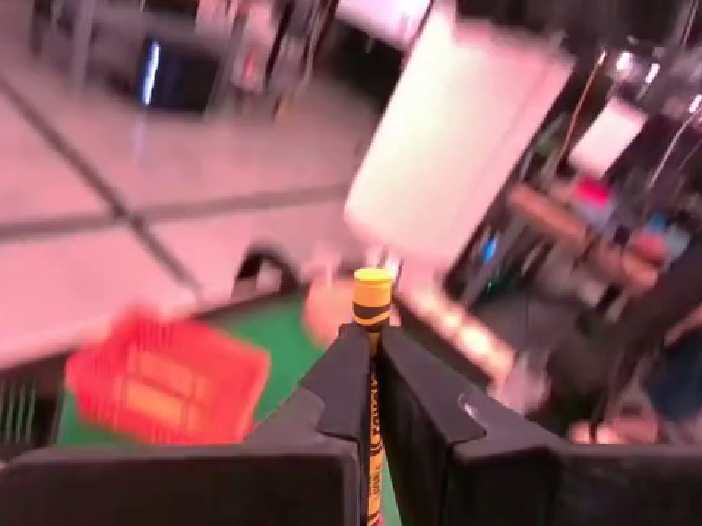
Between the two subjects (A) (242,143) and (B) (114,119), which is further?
(A) (242,143)

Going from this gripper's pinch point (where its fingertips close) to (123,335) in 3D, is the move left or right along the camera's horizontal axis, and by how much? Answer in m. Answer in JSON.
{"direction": "left", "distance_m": 0.227}

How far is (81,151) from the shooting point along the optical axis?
223.1 cm

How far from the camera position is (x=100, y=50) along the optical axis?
2698 mm

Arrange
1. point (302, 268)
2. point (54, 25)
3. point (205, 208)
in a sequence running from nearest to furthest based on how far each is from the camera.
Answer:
1. point (302, 268)
2. point (205, 208)
3. point (54, 25)

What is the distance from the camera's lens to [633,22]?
28.2 centimetres

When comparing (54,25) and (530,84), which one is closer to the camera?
(530,84)

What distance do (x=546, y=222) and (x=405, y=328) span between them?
1114 mm

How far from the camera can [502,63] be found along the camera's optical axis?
1.424ft

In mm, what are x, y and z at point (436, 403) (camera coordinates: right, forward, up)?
(12, 69, -20)

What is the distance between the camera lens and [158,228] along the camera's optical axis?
2004mm

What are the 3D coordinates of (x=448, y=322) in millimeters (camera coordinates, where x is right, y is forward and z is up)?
(156, 774, -96)

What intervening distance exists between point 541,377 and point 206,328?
43.7 centimetres

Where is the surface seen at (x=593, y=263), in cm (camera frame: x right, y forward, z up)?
(83.7, 167.7, -0.3)

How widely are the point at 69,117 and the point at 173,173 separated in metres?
0.644

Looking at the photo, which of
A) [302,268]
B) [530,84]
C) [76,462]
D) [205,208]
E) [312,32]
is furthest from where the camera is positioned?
[312,32]

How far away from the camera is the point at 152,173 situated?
2364 millimetres

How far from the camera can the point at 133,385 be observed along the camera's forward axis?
461mm

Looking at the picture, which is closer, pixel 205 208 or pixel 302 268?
pixel 302 268

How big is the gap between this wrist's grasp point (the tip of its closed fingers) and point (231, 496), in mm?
76

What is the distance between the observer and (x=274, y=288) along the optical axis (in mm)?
652

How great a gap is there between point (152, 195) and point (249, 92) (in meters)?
1.673

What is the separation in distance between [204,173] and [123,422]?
2.385 meters

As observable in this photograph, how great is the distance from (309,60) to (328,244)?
1927 millimetres

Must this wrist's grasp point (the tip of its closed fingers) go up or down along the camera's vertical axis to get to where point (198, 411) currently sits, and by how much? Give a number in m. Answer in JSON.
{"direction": "down", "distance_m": 0.130}

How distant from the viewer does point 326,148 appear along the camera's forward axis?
3.762 metres

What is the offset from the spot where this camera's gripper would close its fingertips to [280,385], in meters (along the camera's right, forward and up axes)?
(-0.086, 0.424, -0.119)
